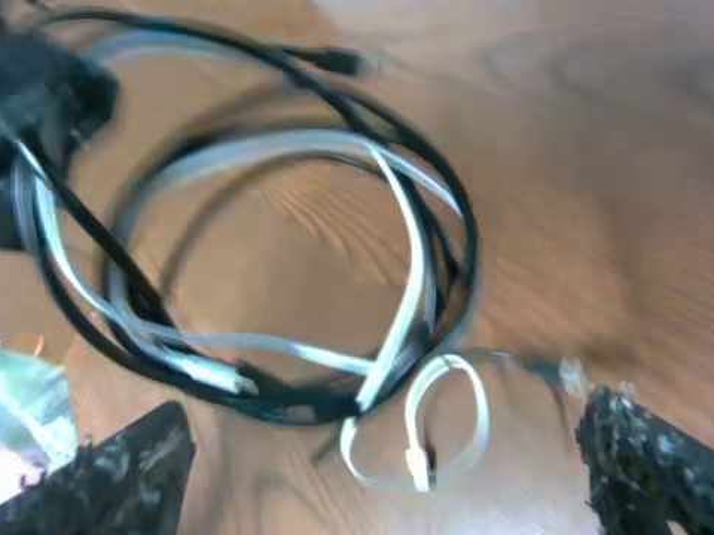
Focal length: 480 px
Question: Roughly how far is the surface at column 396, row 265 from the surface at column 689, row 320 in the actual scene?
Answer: Straight line: 0.235 meters.

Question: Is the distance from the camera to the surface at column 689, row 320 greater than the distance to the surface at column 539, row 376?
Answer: no

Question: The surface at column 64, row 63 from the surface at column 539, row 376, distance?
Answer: About 0.302 meters, straight-line.

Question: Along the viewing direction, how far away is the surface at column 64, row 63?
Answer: Maybe 0.118 meters.

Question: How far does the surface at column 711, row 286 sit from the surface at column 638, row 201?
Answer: Roughly 0.076 meters in a straight line.

